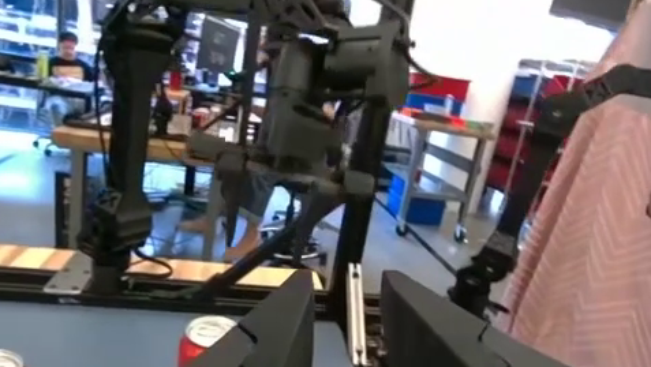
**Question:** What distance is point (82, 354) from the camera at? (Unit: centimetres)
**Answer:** approx. 53.5 cm

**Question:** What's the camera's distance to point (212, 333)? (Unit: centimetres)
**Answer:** approx. 41.4 cm

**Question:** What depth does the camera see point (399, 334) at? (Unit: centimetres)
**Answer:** approx. 8.4 cm

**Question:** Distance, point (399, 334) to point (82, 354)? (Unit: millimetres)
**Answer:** approx. 587 mm

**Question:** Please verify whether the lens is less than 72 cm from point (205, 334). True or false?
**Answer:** true

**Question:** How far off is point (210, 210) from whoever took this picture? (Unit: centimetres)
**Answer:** approx. 203.9 cm

